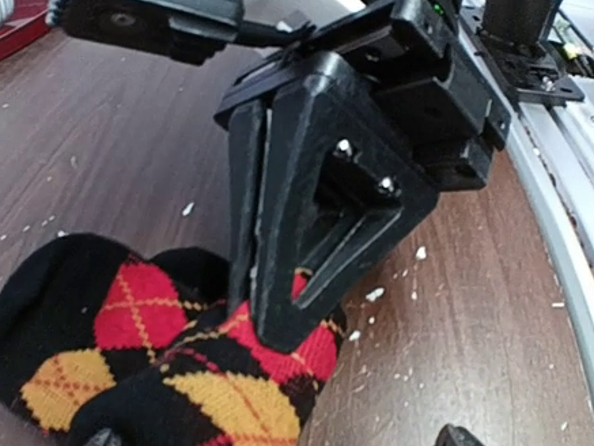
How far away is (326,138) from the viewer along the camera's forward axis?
128mm

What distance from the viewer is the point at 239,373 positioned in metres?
0.12

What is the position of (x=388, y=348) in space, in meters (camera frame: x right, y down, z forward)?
(0.035, 0.048, 0.170)

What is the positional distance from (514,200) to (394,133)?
124 millimetres

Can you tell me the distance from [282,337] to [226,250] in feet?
0.27

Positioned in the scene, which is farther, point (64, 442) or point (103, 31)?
point (64, 442)

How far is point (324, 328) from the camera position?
0.474 feet

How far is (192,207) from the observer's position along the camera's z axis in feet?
0.75

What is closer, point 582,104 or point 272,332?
point 272,332

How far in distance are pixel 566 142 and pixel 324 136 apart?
0.23m

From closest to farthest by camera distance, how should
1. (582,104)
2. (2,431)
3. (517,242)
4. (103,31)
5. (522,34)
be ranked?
(103,31) < (2,431) < (517,242) < (582,104) < (522,34)

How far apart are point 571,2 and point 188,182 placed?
0.59 metres

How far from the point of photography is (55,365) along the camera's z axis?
14.2 centimetres

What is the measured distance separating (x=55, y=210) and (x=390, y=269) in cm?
18.1

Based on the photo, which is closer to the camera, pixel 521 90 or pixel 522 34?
pixel 521 90

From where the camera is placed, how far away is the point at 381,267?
19.9 cm

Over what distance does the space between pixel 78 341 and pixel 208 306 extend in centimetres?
5.1

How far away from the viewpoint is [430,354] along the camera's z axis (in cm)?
16.7

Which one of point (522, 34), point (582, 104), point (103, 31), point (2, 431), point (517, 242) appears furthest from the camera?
point (522, 34)

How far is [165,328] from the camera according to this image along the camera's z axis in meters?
0.16

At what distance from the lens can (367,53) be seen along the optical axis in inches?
5.14

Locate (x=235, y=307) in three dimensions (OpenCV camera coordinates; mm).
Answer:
(-18, 26, 135)

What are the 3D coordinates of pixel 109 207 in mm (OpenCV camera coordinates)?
(-100, -8, 230)
